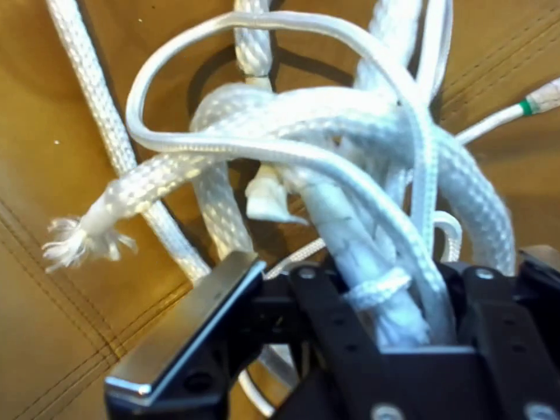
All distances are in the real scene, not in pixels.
The distance from the point at (x=227, y=59) to the point at (x=28, y=237) is 0.15 m.
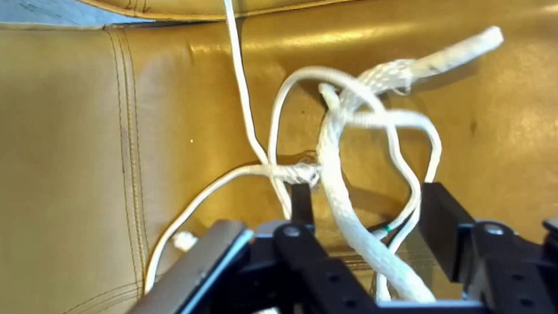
The distance from the point at (x=149, y=27) to the point at (x=128, y=129) is 0.08 m.
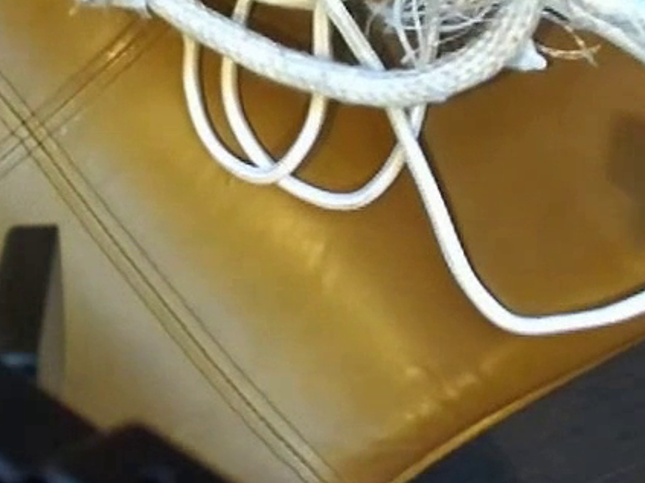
The distance from the point at (x=131, y=299) to the point at (x=462, y=291) is 0.13 m.
